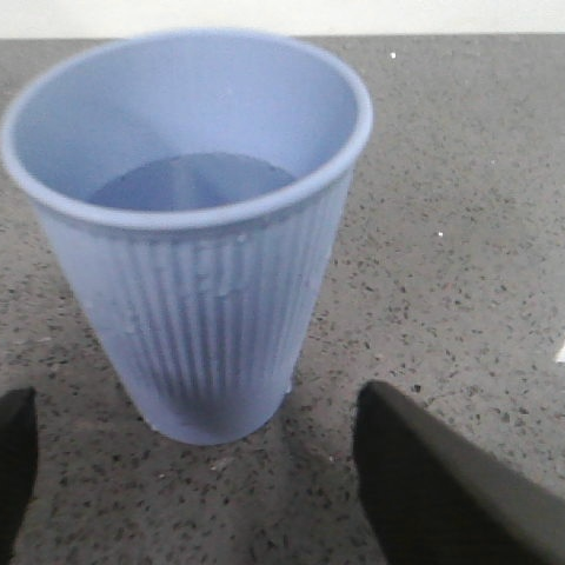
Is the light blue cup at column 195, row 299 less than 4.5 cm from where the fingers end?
Yes
